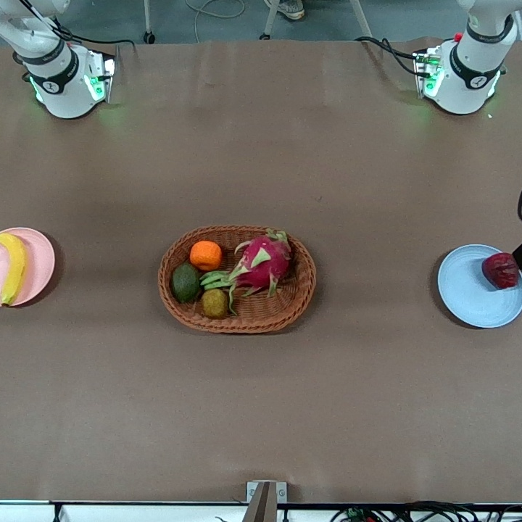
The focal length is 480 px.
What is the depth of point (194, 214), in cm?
118.7
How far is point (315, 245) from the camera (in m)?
1.15
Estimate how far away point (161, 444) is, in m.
1.00
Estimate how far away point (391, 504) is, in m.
0.96
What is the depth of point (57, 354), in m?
1.07
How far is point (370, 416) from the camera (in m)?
1.01
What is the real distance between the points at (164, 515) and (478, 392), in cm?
70.3
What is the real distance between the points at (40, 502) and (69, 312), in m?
0.39
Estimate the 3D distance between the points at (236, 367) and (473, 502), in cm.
54.4
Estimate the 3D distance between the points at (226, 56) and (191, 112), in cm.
21.0
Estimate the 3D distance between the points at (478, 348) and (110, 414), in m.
0.82
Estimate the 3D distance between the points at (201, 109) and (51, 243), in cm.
52.2
